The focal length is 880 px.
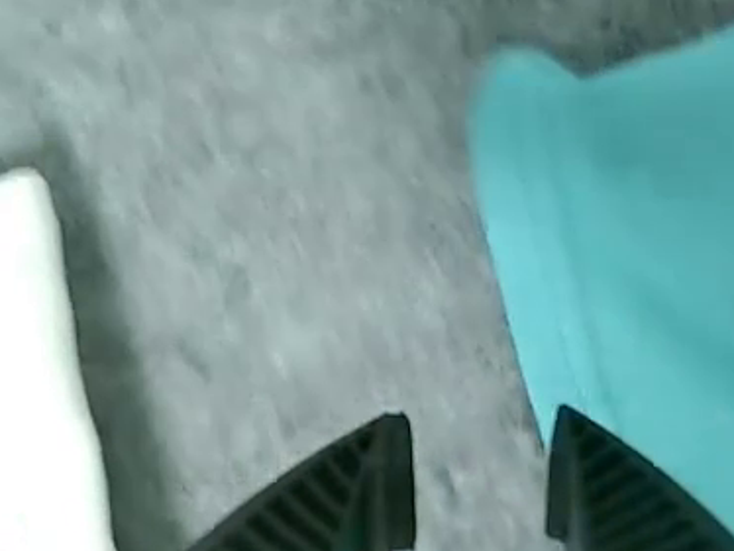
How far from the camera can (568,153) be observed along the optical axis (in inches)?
7.65

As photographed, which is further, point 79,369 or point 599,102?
point 79,369

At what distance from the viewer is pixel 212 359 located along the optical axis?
217mm

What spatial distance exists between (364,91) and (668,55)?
6.7 cm

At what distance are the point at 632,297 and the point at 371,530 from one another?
106 mm

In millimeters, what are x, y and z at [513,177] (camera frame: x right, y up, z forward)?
(33, 22, 197)

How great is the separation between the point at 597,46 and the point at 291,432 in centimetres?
11.5

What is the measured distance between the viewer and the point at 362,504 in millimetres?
112

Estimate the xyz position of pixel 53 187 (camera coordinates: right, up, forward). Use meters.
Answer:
(-0.072, 0.020, 0.216)

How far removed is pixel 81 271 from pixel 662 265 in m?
0.136

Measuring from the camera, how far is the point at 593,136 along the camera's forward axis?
193mm

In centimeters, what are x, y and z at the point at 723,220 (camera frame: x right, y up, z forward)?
(7.9, 1.2, 19.1)

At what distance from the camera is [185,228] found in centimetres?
21.2

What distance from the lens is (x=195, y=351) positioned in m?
0.218

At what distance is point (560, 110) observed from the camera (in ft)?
0.633

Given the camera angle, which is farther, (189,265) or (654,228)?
(189,265)

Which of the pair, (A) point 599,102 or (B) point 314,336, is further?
(B) point 314,336

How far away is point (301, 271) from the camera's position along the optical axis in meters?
0.210

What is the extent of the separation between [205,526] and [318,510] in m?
0.127

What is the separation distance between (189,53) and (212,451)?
9.4 cm

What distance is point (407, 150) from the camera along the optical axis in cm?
20.0
